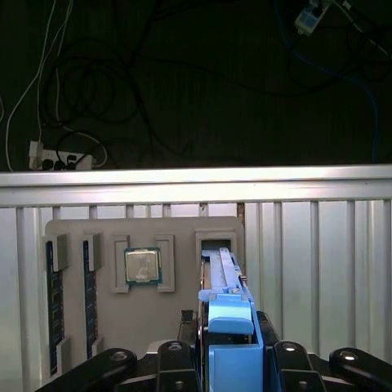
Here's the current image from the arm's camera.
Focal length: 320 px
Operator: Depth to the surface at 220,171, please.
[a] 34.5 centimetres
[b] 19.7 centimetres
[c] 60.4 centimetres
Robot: [a] 34.5 centimetres
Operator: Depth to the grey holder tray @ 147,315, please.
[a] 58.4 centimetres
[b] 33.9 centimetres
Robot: [b] 33.9 centimetres
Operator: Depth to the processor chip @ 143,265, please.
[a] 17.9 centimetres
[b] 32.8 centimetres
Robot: [b] 32.8 centimetres
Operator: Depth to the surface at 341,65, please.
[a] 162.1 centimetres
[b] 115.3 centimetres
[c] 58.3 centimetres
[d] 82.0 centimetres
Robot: [b] 115.3 centimetres
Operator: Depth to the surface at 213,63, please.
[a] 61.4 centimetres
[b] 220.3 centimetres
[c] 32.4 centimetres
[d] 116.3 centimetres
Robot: [d] 116.3 centimetres
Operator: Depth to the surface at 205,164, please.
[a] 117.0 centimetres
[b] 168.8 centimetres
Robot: [a] 117.0 centimetres
